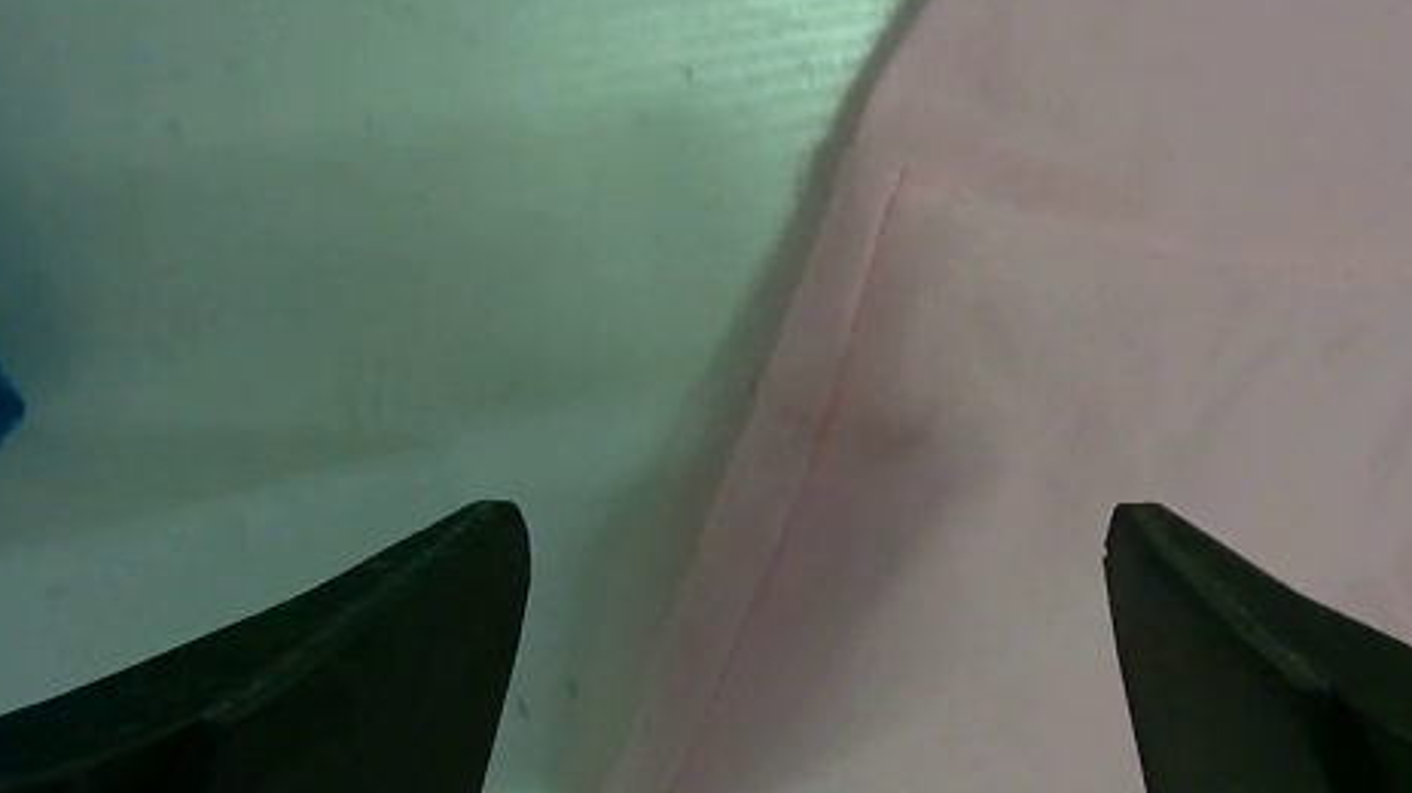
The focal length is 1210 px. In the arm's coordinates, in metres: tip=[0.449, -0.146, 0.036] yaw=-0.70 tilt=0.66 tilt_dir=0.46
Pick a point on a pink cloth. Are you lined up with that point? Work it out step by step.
Pink cloth: at (1334, 184)
Spot straight below the gripper: (751, 463)
Gap right in the image ≈ 0.090 m
Gap up in the image ≈ 0.036 m
Image right, in the arm's axes = (cos(yaw), sin(yaw)) = (cos(-0.70), sin(-0.70)) = (0.765, -0.644)
Image up, in the arm's axes = (-sin(yaw), cos(yaw)) = (0.644, 0.765)
Move = gap right × image right + gap up × image up = 0.090 × (0.765, -0.644) + 0.036 × (0.644, 0.765) = (0.092, -0.030) m
New position = tip + move = (0.449, -0.146) + (0.092, -0.030) = (0.541, -0.176) m
Distance to move = √(0.092² + (-0.030)²) = 0.097 m
Lined up (within 0.02 m)? 0.097 ≥ 0.02, so no
